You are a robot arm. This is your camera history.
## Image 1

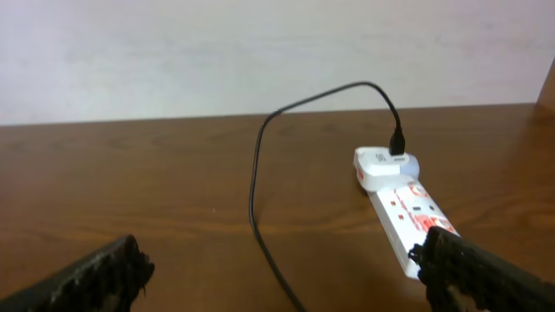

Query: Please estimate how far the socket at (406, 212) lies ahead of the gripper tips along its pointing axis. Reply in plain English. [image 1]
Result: Roughly 18.3 cm ahead of the tips.
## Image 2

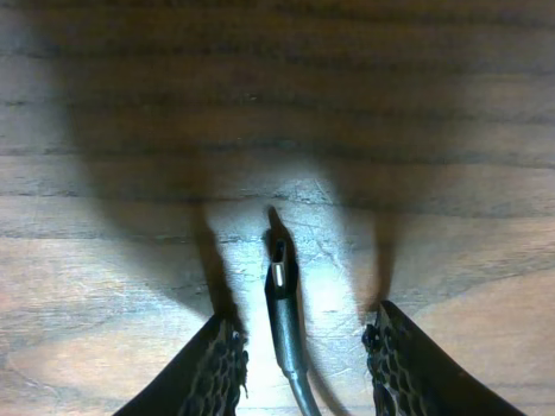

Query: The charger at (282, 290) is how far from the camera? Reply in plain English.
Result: 8.7 cm.
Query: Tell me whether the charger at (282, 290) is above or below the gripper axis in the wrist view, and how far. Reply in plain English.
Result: Shift 1.6 cm up to line up.
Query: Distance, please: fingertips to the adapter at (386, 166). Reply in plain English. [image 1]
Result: That's about 27.3 cm.
